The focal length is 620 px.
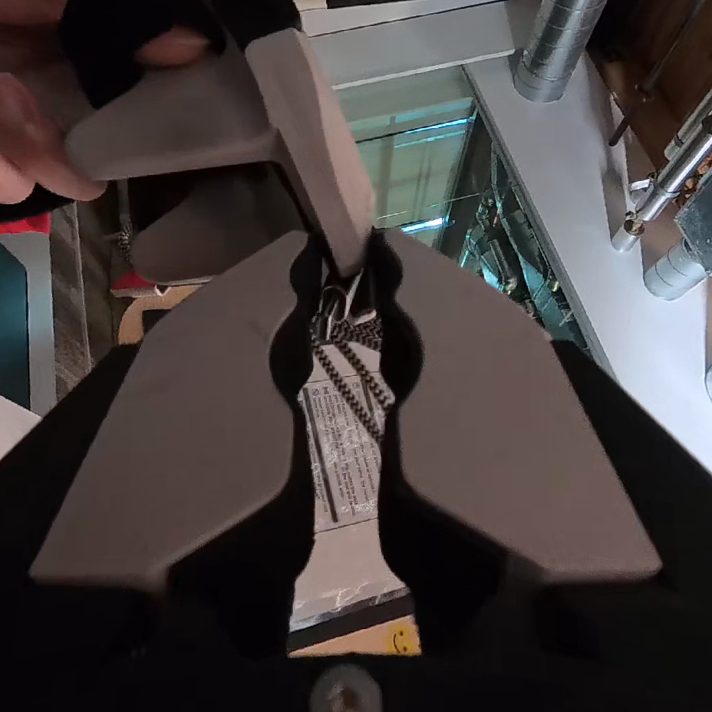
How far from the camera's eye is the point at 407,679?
0.184 feet

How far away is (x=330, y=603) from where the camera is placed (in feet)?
1.671

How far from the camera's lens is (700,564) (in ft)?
0.224

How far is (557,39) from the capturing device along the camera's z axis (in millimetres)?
3061

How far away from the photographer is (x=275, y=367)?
9.6 cm

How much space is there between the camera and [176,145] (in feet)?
0.420

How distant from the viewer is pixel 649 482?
7.7 centimetres

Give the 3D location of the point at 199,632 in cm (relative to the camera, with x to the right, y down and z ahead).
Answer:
(-1.5, 2.5, 6.2)

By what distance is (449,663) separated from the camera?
0.189 feet

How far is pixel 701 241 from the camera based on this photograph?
260.0 cm
